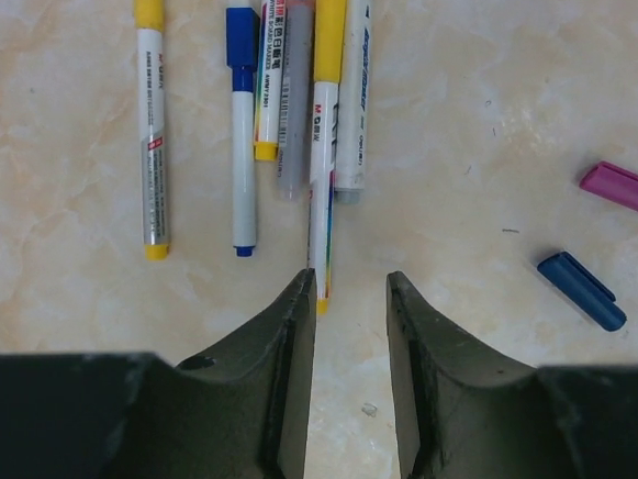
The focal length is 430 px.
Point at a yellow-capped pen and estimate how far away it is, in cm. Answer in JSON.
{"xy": [150, 184], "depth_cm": 18.7}
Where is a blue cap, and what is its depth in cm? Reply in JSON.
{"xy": [241, 19], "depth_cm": 17.4}
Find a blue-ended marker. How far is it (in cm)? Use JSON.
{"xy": [562, 270], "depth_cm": 17.9}
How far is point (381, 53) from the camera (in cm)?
18.5
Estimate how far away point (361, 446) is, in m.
0.204
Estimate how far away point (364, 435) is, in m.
0.204
